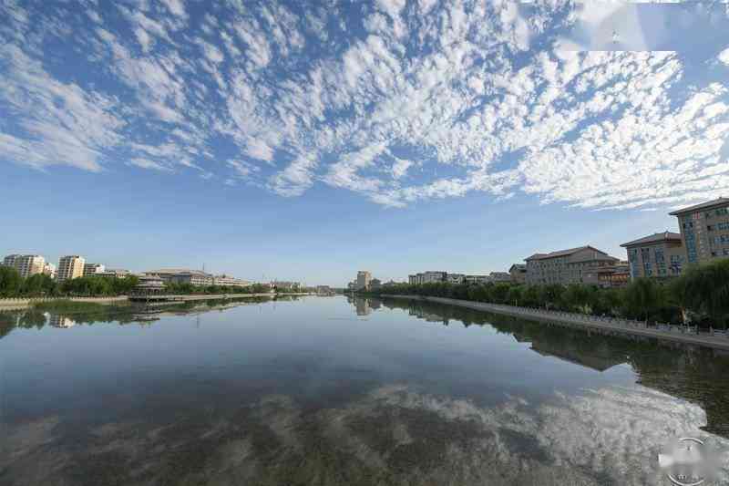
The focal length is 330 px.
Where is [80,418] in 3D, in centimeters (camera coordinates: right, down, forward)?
(-1172, 722, 1380)

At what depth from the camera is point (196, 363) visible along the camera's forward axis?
24438 millimetres

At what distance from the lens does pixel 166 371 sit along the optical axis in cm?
2188

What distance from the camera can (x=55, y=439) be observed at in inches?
463

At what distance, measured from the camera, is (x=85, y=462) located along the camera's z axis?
1020cm

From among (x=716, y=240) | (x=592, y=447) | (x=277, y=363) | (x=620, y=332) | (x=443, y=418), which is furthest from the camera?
(x=716, y=240)

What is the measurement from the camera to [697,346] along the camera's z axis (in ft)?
102

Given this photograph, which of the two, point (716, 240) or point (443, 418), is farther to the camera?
point (716, 240)

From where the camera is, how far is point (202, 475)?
9469 mm

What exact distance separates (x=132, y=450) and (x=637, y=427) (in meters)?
18.8

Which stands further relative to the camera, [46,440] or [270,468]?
[46,440]

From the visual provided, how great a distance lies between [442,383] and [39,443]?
1791 cm

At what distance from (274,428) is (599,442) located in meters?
12.0

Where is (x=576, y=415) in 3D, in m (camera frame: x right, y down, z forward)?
(9.40, 7.64, 14.84)

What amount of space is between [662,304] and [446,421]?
4247 centimetres

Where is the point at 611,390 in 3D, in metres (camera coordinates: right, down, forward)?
(13.89, 8.29, 18.78)

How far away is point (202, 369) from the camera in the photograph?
22.6 m

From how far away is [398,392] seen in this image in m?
17.9

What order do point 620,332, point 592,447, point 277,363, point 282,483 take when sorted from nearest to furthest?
point 282,483, point 592,447, point 277,363, point 620,332

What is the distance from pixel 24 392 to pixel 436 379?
22.0 m

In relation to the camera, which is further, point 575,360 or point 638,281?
point 638,281

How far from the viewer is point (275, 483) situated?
359 inches

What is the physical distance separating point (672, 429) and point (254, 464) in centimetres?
1595
